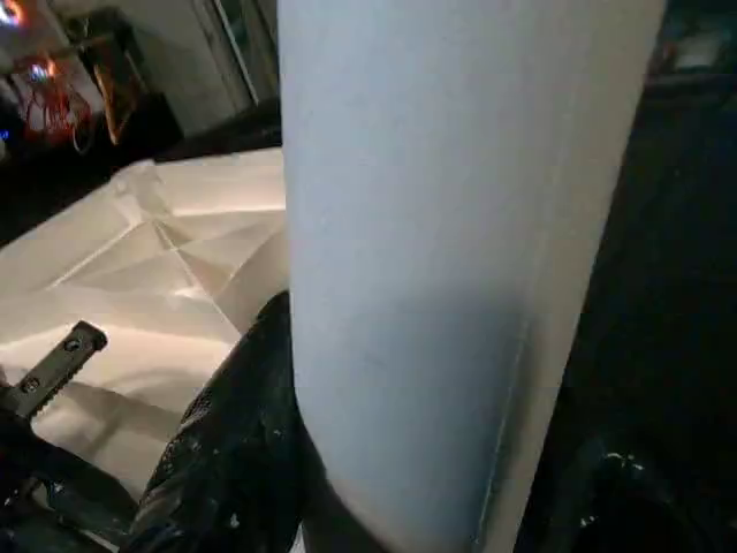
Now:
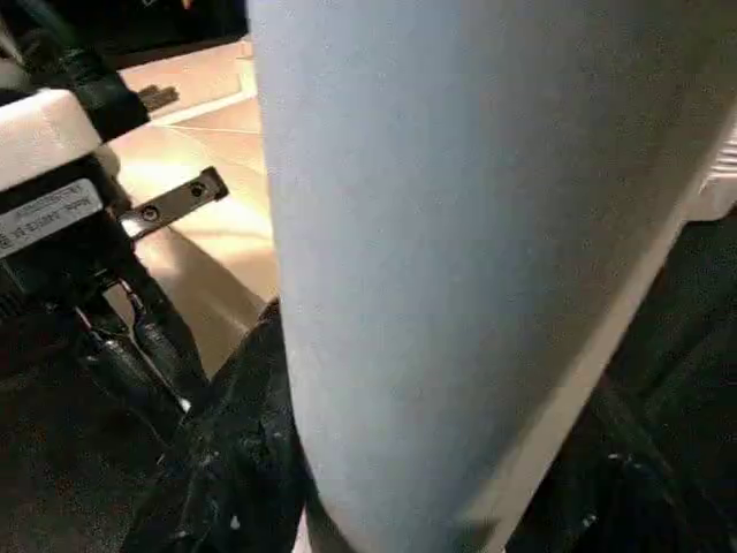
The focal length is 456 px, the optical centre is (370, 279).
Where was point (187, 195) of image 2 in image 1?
[62, 355]
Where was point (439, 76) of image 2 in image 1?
out of view
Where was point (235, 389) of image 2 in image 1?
on the gripper
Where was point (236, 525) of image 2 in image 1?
on the gripper
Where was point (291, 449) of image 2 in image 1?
on the gripper
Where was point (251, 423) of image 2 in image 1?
on the gripper
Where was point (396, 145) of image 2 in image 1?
out of view
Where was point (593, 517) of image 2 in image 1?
on the gripper
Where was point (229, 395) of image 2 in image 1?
on the gripper
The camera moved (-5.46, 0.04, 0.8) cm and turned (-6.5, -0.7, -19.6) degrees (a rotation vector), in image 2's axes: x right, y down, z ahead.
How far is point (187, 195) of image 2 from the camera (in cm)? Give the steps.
In image 1: (62, 355)
Lens distortion: small
With the camera's turn undone = (62, 355) rotated by (6.5, 0.7, 19.6) degrees = (71, 198)
Shift in x = 71 - 187 = -116 px
Pixels from centre = 71 - 370 = -299 px
Depth = (focal length * move right - pixels from centre * move ahead) / shift = (456 * (-5.46) - (-299) * 0.8) / (-116) = (-2489.76 - (-239.2)) / (-116) = -2250.56 / (-116) = 19.4 cm
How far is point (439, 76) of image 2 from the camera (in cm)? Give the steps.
In image 1: out of view, so can't triangulate
Depth by eye ≈ 3.8 cm
